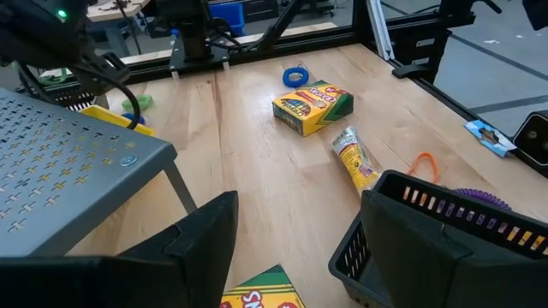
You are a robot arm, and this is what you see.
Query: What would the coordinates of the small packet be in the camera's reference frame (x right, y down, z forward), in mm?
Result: [80, -12, 314]
